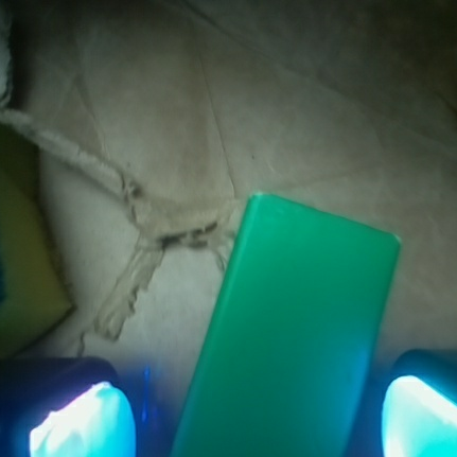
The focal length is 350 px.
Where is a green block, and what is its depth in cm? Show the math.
Pixel: (266, 424)
Edge pixels: (204, 348), (360, 394)
Size in pixels = √((360 − 204)² + (394 − 348)²) = 163 px
True size ≈ 2.8 cm
Distance from the camera = focal length × true size / size in pixels = 350 × 2.8 / 163 = 6.0 cm
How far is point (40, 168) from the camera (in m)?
0.08
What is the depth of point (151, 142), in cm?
7.7
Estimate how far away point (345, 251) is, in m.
0.06
